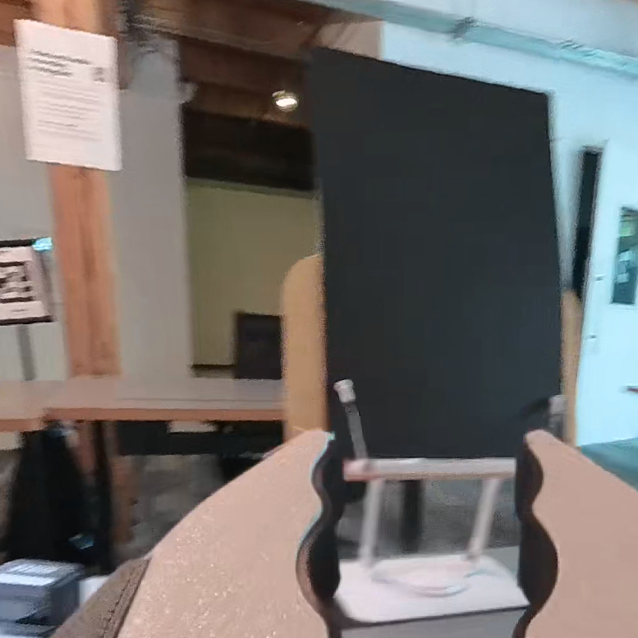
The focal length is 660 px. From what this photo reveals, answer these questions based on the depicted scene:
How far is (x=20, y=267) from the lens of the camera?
2.926 meters

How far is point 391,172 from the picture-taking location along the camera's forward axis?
776 mm

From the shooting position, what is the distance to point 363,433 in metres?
0.689

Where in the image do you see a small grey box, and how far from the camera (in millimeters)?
(28,587), 612 millimeters

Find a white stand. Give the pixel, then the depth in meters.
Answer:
(429,592), 0.698 meters

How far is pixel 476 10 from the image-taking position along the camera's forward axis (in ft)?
17.099

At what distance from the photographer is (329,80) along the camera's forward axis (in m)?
0.794

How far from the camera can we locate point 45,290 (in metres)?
2.928
